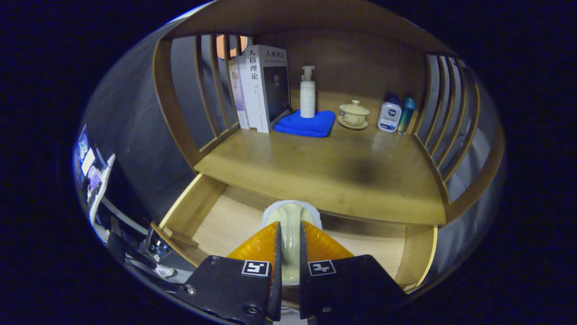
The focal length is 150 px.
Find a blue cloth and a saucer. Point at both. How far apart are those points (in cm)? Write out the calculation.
Blue cloth: at (315, 127), depth ≈ 34.1 cm
Saucer: at (363, 125), depth ≈ 36.0 cm
Offset in the image plane ≈ 14.5 cm
Depth offset = 36.0 - 34.1 = 1.9 cm
Total distance = √(offset in the image plane² + depth offset²) = √(14.5² + 1.9²) = 14.6 cm
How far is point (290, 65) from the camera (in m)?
0.344
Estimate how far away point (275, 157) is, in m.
0.289
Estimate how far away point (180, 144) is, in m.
0.224
